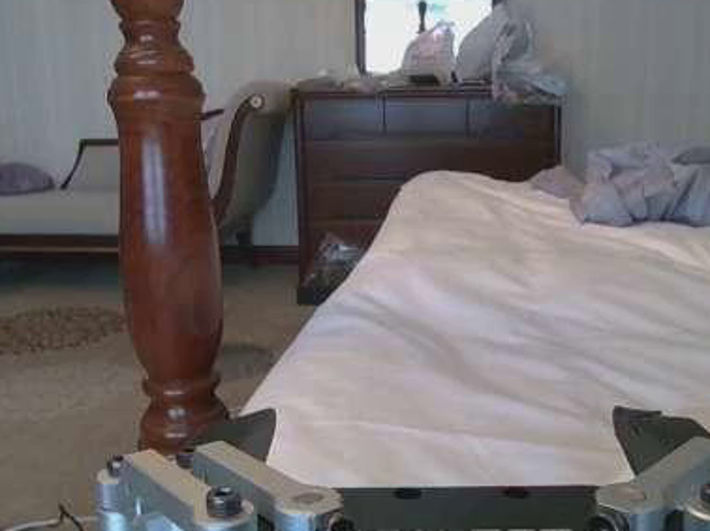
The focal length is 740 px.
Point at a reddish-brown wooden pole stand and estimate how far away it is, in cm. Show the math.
Pixel: (168, 229)
Edge pixels: (117, 124), (197, 118)
Size in the image = sqrt((197 - 117)**2 + (124 - 118)**2) = 80 px
Actual size ~ 7.5 cm
Distance = focal length * actual size / size in the image = 740 * 7.5 / 80 = 69.4 cm
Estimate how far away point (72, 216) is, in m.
3.141
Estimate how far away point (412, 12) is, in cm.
355.1
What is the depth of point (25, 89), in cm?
377.6
